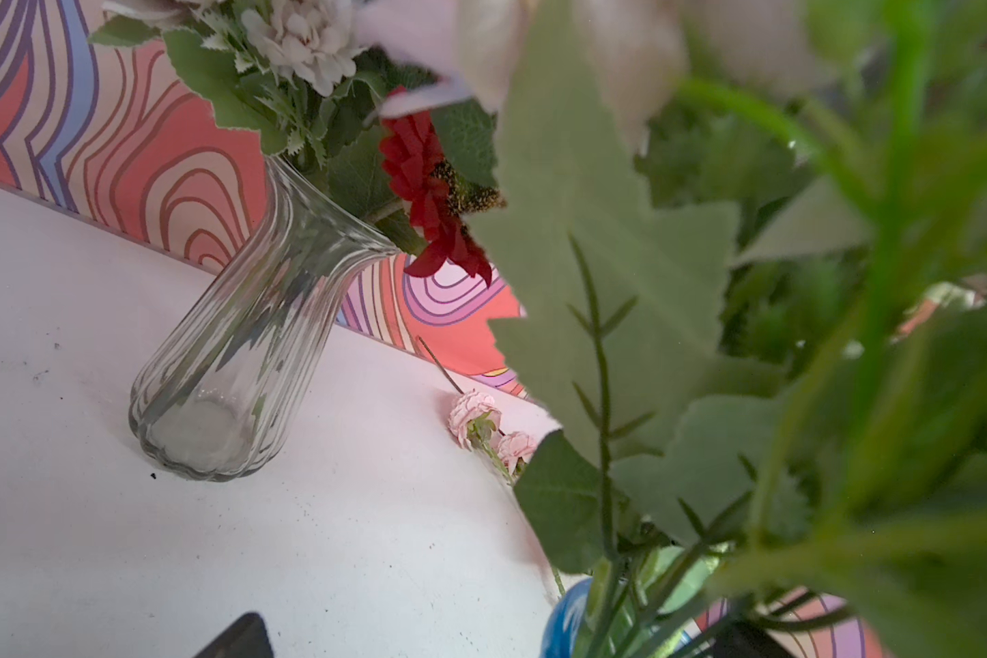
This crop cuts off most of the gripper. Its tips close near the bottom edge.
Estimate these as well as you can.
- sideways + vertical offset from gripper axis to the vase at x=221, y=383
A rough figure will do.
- Left: 0.17 m; down: 0.05 m
